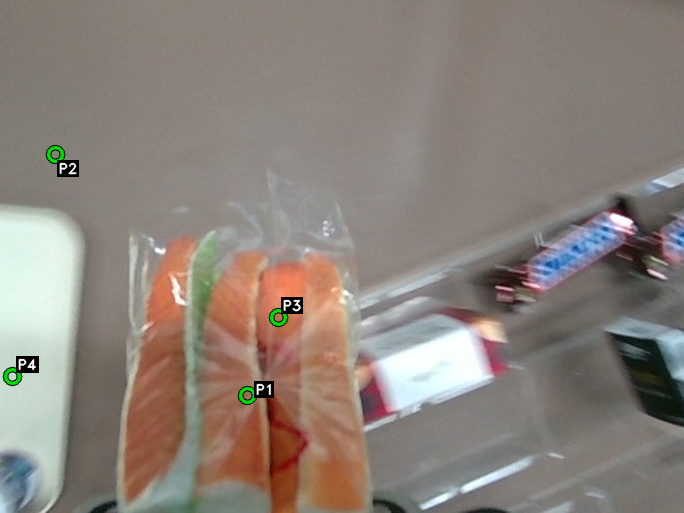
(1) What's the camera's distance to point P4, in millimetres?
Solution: 479
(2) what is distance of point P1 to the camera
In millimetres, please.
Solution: 98
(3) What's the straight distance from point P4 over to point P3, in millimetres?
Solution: 463
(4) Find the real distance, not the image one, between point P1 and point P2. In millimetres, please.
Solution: 469
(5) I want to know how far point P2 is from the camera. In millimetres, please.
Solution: 489
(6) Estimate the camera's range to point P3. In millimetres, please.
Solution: 115
